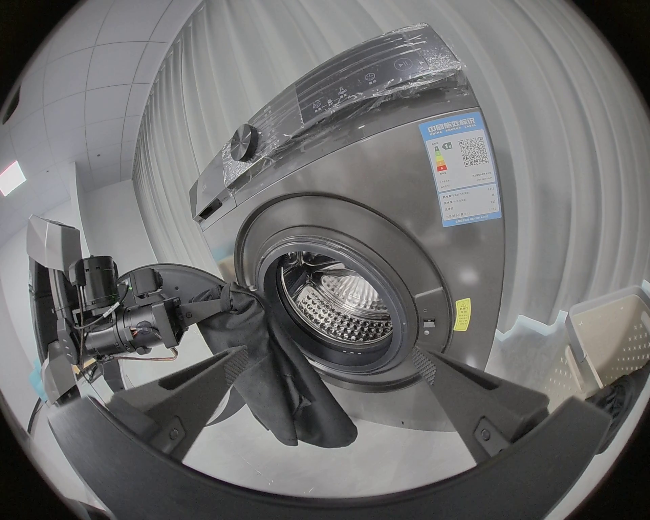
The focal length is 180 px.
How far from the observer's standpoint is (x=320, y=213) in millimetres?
239

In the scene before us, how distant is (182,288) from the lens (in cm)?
31.9

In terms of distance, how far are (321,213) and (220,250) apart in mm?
313

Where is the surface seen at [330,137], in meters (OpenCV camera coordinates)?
(0.007, -0.143, 0.180)

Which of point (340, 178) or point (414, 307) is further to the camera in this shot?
point (414, 307)

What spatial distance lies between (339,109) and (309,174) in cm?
8.6

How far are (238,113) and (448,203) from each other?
3.493 ft

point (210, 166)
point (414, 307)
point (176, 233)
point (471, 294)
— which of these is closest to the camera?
point (471, 294)

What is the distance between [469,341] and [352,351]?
10.80 inches

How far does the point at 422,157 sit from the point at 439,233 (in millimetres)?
83

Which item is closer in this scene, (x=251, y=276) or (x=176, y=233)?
(x=251, y=276)

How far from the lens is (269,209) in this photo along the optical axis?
0.276 m

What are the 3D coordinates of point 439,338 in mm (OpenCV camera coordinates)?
(173, 118, 222)

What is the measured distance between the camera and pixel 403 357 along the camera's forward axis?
0.888 feet

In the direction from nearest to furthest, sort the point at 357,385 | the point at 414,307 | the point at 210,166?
the point at 414,307 < the point at 210,166 < the point at 357,385

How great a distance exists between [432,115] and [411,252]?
0.152 m

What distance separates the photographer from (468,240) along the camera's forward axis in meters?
0.158

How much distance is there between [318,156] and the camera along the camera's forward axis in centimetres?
19.7

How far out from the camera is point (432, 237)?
0.581 ft

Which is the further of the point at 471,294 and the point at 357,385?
the point at 357,385

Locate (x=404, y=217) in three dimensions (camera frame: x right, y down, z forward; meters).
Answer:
(0.089, -0.047, 0.185)

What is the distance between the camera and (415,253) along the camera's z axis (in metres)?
0.198

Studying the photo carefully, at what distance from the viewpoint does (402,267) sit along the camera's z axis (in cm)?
21.5
